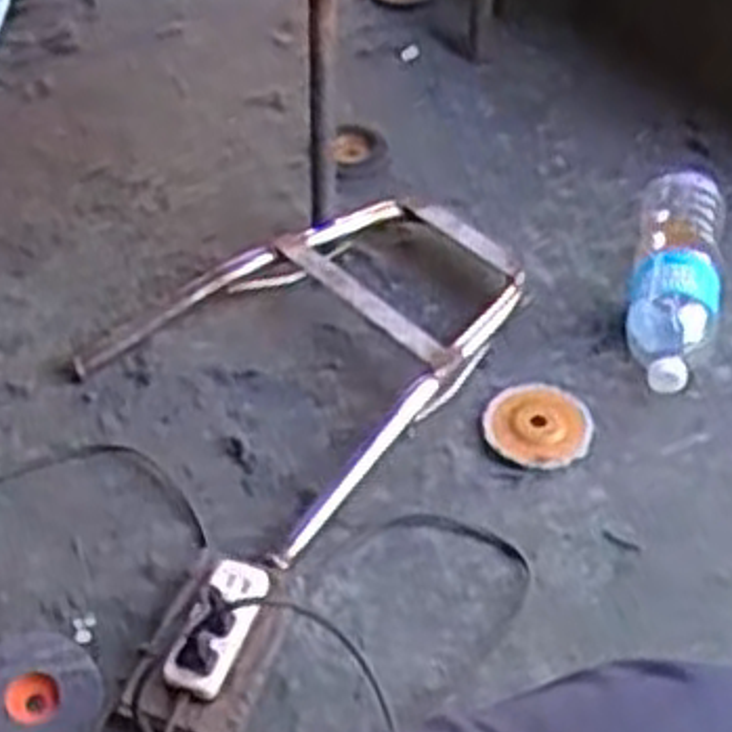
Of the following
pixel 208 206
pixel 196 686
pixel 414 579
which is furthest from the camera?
pixel 208 206

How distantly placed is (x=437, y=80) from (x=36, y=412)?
63.3 centimetres

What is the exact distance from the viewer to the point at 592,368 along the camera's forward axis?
1.210m

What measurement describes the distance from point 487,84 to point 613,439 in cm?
51.4

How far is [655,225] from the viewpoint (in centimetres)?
126.8

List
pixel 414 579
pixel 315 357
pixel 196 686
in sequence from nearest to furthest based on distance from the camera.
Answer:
pixel 196 686 < pixel 414 579 < pixel 315 357

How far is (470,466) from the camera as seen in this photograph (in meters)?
1.148

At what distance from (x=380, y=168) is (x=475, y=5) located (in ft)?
0.842

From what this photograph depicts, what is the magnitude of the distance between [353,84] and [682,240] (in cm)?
46.7

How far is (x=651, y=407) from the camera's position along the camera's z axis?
118.6 centimetres

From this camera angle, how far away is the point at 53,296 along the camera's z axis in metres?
1.302

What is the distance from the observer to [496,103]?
4.862 ft

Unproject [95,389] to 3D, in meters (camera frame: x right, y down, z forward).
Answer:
(-0.251, 0.021, 1.222)

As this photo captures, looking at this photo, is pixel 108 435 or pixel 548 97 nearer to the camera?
pixel 108 435

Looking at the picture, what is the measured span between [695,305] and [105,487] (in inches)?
21.12

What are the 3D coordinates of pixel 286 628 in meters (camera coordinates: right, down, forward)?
(-0.061, 0.200, 1.017)

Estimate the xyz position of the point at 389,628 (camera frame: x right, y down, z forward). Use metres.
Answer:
(0.018, 0.205, 1.043)

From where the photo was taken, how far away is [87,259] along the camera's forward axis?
53.45 inches

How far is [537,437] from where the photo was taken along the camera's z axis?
1.157m

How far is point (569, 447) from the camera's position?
1.155 meters

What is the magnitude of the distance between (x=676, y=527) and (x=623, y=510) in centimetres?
4.6

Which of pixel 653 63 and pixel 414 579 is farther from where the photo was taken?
pixel 653 63
